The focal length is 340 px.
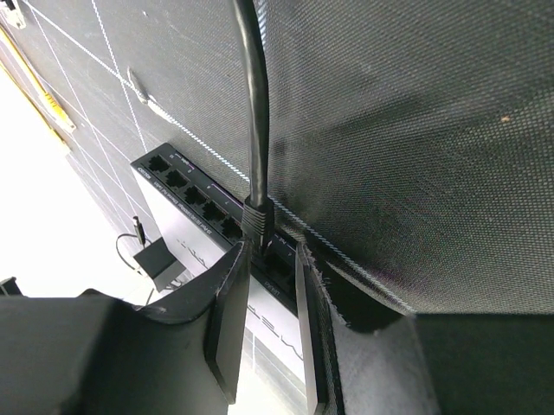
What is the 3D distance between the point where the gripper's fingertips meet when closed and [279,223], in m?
0.015

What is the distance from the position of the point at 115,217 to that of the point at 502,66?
0.676 meters

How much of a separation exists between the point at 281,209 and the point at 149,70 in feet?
0.299

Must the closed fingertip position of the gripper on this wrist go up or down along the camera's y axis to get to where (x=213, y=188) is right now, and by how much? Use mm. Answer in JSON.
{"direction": "up", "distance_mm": 28}

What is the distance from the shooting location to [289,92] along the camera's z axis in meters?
0.101

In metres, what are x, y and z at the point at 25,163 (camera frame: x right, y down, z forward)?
(-0.466, -0.080, 0.617)

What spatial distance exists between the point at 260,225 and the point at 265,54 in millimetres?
65

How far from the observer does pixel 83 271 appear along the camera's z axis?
91.1 cm

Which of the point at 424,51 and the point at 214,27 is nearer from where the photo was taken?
the point at 424,51

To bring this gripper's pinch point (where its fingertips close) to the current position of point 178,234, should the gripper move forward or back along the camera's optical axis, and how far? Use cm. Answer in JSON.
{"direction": "forward", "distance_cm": 5.8}

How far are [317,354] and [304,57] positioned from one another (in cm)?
7.8

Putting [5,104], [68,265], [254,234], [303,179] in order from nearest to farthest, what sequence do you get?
1. [303,179]
2. [254,234]
3. [5,104]
4. [68,265]

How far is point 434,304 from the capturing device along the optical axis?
114 millimetres

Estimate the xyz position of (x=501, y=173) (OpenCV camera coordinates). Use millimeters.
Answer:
(48, -7, 71)

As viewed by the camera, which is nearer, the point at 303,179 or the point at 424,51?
the point at 424,51

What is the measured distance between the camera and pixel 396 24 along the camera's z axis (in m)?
0.068

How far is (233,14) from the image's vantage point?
8.6cm

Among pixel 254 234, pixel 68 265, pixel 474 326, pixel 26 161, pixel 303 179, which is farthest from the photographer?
pixel 68 265

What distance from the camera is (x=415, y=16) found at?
0.065m

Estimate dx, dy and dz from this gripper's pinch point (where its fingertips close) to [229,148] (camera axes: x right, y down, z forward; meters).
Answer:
(-0.019, -0.044, 0.000)

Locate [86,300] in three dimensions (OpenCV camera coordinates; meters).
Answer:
(-0.020, 0.010, 0.034)

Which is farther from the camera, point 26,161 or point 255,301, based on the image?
point 26,161

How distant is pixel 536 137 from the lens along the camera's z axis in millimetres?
63

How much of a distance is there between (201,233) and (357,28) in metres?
0.121

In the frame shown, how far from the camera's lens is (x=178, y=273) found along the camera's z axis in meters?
0.380

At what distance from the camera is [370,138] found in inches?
3.57

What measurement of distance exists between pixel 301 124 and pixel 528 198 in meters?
0.063
